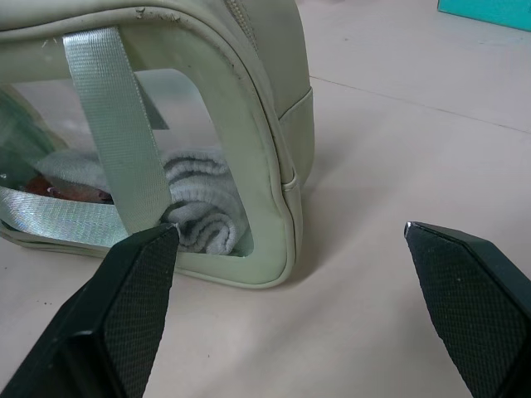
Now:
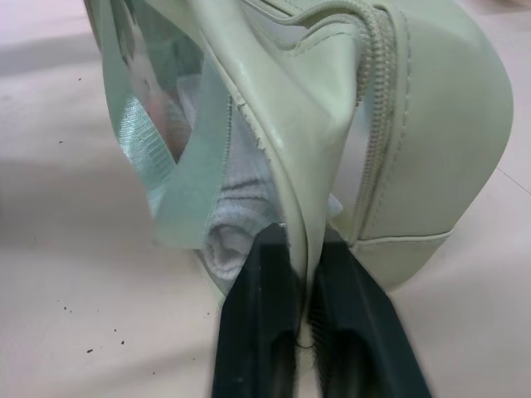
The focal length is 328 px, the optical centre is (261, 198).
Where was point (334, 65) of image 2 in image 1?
out of view
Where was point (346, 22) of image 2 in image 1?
out of view
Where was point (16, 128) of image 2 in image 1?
out of view
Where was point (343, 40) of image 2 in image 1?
out of view
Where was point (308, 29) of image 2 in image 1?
out of view
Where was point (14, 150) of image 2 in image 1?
out of view
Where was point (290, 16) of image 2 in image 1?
out of view
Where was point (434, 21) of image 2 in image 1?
out of view
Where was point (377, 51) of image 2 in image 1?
out of view
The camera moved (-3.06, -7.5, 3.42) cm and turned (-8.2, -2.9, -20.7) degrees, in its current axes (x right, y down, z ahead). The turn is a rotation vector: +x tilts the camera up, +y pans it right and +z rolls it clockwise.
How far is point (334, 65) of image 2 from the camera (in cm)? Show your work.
Same point in image 1: out of view, so can't triangulate
Depth ≈ 7.8 cm
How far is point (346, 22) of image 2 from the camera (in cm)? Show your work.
Same point in image 1: out of view, so can't triangulate
Depth ≈ 7.8 cm
